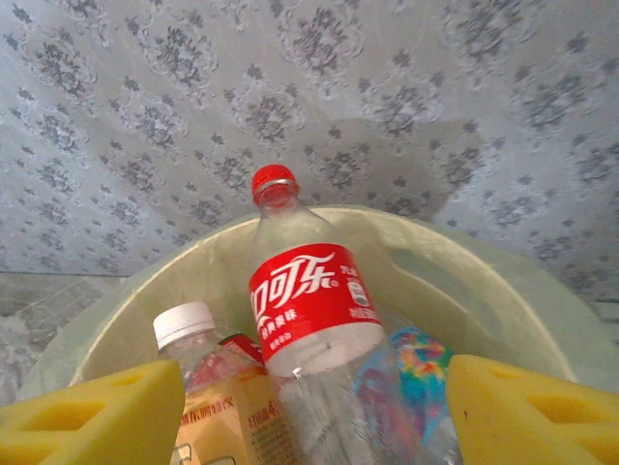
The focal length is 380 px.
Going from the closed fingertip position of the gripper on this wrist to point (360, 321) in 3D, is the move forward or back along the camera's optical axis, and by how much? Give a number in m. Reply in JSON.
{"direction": "forward", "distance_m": 0.084}

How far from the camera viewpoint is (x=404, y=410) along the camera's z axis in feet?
0.59

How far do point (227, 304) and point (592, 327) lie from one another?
23.5 cm

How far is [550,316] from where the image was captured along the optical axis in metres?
0.19

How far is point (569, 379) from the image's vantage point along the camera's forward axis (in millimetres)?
167

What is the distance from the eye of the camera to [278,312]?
18.1 centimetres

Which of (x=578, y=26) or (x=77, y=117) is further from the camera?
(x=77, y=117)

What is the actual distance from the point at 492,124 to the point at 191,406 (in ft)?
0.99

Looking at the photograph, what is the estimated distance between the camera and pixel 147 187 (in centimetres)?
44.4

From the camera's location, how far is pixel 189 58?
0.30 metres

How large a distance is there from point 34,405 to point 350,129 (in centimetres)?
31.0

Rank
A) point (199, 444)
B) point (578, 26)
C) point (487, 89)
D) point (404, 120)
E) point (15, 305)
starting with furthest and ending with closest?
point (15, 305) → point (404, 120) → point (487, 89) → point (578, 26) → point (199, 444)

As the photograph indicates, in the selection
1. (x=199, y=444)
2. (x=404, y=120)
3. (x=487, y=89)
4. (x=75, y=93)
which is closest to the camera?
(x=199, y=444)

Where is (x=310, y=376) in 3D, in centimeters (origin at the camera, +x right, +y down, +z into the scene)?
(0.0, 6.4, 16.7)

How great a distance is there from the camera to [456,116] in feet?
1.03

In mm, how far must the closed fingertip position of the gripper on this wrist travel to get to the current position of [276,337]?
87

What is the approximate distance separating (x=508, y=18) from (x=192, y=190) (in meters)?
0.34

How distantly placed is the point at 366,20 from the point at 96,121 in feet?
0.91

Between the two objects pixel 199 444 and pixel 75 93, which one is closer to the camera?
pixel 199 444

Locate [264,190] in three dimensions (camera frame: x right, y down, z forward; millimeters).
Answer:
(-30, -27, 242)

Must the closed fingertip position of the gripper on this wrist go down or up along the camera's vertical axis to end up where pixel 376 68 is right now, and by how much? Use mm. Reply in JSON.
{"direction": "up", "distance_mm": 162}

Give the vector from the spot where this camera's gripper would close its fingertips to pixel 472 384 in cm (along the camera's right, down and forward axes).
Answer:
(3.3, -0.3, -1.4)

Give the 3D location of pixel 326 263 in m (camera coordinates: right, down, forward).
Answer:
(0.008, 0.016, 0.190)

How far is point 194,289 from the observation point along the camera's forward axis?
0.27 m

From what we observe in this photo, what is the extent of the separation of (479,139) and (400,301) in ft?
0.52

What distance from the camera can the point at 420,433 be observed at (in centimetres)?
18.0
